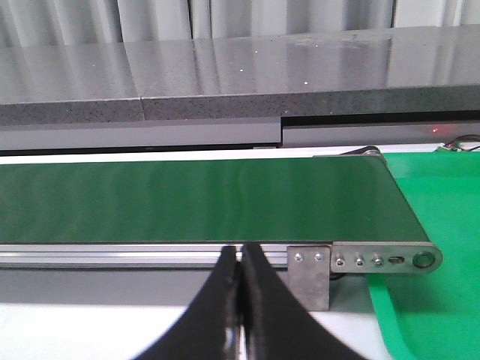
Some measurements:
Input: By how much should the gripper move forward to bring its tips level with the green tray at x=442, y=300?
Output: 16.0cm more.
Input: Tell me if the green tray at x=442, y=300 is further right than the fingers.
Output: yes
